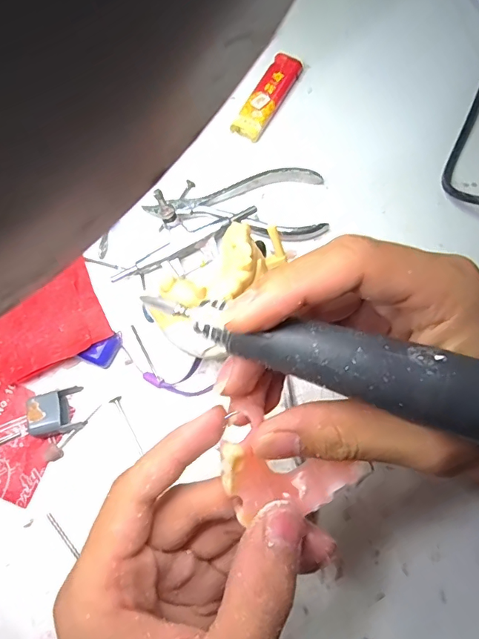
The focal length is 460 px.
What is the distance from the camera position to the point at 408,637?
0.754 feet

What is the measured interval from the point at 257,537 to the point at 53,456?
151mm

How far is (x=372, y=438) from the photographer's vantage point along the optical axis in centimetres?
15.1

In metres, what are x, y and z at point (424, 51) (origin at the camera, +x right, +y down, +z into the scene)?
(0.164, -0.238, 0.405)

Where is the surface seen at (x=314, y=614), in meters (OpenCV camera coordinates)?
(0.038, 0.150, 0.232)

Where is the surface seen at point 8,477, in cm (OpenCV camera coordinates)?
(-13.0, 8.9, 25.7)

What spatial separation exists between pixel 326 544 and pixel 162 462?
69mm

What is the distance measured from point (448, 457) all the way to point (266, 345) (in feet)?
0.226

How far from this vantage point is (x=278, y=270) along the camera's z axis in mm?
138

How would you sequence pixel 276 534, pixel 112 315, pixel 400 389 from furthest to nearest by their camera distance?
pixel 112 315
pixel 276 534
pixel 400 389

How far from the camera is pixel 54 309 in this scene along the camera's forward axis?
0.901 ft

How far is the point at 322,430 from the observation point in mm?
153

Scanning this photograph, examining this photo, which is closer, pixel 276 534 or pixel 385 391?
pixel 385 391

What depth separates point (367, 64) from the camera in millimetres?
432

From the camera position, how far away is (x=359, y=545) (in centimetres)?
24.3

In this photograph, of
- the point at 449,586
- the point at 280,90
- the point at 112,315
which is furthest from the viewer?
the point at 280,90

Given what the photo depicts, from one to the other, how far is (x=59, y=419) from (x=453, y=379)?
0.206 m

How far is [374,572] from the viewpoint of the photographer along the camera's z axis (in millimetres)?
238

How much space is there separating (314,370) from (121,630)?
0.103 meters

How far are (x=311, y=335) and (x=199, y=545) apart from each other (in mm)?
104

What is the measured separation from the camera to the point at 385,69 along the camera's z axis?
425 mm

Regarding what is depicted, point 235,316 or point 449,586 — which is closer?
point 235,316

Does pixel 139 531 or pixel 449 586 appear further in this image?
pixel 449 586
